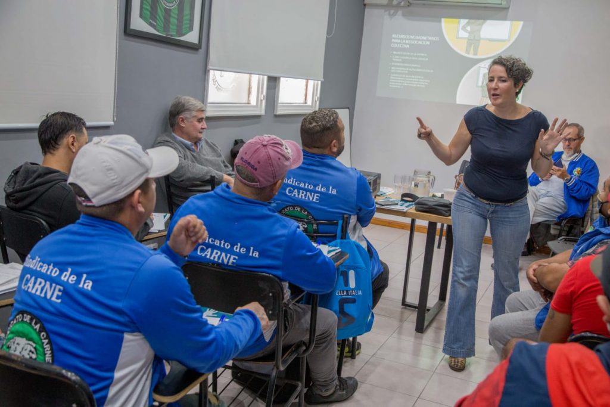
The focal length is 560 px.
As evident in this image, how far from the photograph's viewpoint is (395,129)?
653cm

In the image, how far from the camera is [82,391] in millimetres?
1101

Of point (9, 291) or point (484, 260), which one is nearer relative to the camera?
point (9, 291)

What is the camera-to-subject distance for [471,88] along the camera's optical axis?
6.13m

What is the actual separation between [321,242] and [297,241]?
0.71 metres

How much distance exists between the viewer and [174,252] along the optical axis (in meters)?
1.48

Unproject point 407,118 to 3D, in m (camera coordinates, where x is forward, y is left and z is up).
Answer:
(6.45, -1.17, 0.97)

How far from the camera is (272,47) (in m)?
4.82

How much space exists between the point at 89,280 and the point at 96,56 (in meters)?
2.32

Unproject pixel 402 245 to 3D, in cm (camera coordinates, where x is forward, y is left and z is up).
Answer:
(580, -101, -43)

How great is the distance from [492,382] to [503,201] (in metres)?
2.01

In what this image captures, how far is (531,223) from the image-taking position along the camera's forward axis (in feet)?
17.6

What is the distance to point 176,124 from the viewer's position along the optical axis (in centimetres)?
374

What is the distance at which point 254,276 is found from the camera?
173cm

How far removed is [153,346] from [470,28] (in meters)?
5.69

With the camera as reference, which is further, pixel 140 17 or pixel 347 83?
pixel 347 83

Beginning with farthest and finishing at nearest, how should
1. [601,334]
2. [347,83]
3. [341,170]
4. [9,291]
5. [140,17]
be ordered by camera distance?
[347,83]
[140,17]
[341,170]
[9,291]
[601,334]

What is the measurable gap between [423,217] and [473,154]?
0.57 m

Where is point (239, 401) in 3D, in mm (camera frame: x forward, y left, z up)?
(2559, 298, -896)

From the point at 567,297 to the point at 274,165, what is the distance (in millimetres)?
958

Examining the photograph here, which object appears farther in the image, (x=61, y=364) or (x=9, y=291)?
(x=9, y=291)

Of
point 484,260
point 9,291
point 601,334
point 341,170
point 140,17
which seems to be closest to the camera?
point 601,334

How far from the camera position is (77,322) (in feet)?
3.77
